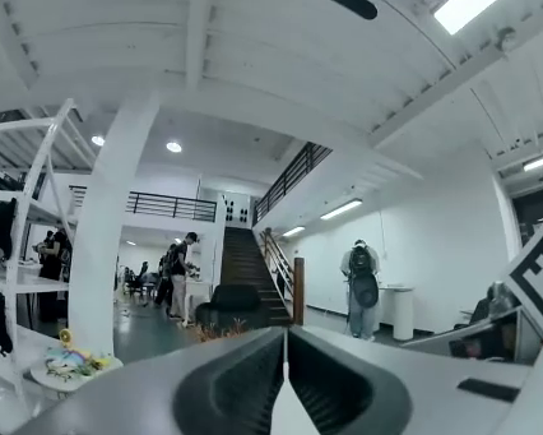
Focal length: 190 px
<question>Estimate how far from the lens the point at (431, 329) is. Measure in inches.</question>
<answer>76.3</answer>
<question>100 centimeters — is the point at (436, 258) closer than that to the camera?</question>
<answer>No</answer>
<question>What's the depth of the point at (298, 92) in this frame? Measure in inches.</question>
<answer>66.4</answer>
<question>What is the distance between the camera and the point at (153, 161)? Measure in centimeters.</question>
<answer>618.4</answer>
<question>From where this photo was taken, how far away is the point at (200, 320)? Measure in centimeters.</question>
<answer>110.3</answer>
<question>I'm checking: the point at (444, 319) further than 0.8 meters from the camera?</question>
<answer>Yes</answer>
